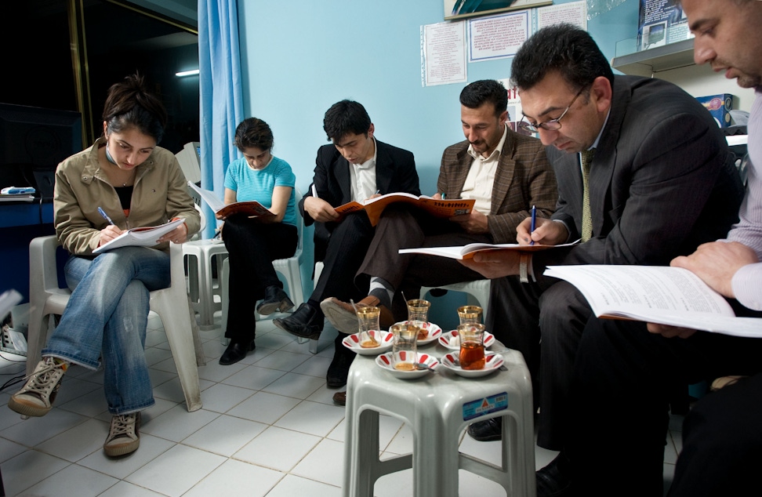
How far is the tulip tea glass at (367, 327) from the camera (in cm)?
119.8
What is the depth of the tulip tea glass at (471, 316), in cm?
113.6
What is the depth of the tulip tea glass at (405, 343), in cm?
102.2
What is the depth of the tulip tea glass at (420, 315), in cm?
123.1
